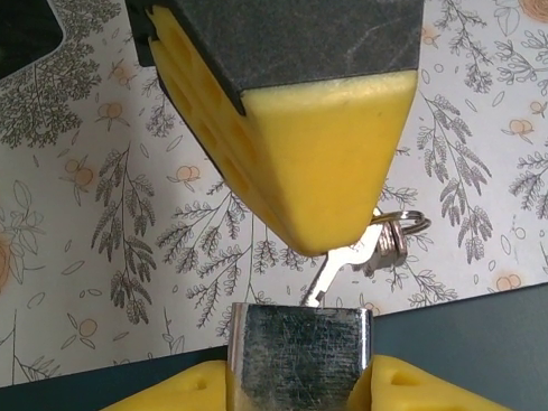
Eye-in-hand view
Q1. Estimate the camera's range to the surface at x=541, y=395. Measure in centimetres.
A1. Approx. 9.0 cm.

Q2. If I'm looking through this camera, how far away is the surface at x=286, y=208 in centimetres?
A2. Approx. 8.8 cm.

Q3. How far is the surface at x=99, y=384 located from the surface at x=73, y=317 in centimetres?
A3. Approx. 15.0 cm.

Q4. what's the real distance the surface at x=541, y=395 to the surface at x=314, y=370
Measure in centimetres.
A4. Approx. 5.2 cm.

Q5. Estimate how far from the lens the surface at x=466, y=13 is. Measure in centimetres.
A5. Approx. 29.6 cm.

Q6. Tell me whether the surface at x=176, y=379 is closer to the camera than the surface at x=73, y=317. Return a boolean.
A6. True

